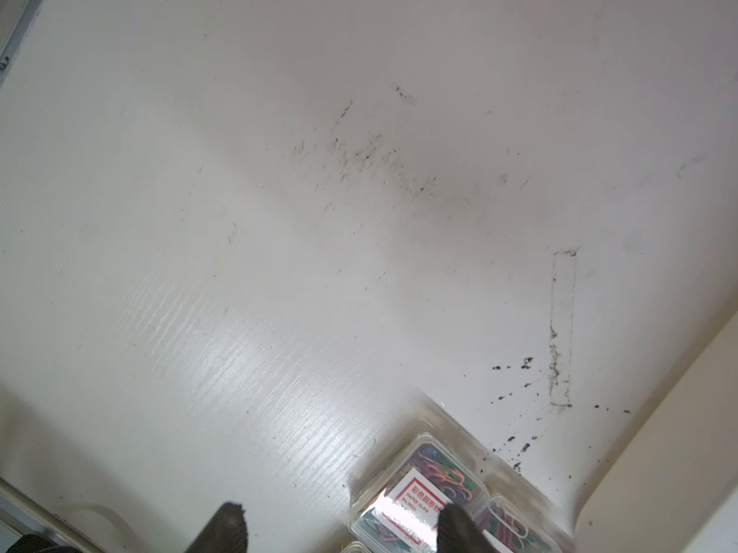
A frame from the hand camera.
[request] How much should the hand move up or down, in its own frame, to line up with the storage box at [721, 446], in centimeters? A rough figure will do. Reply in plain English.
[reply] The gripper's vertical error to the storage box at [721, 446], expressed in its own frame, is 2 centimeters down.
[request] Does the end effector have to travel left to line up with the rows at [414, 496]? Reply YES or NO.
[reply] NO
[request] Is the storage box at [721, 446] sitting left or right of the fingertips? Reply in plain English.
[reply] To line up with the storage box at [721, 446], the gripper must shift right.
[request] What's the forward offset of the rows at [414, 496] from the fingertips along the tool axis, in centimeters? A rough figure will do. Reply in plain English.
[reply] Moving straight along its axis, the tool tip reaches the level of the rows at [414, 496] after 7 centimeters.
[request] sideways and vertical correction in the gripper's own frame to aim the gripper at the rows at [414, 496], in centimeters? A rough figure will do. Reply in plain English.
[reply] To center the rows at [414, 496] on the tool axis, the gripper moves 4 centimeters right and 8 centimeters down.
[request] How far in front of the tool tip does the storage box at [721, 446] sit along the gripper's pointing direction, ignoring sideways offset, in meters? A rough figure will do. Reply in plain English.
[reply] The fingertips would come level with the storage box at [721, 446] after a forward move of 0.05 meters.
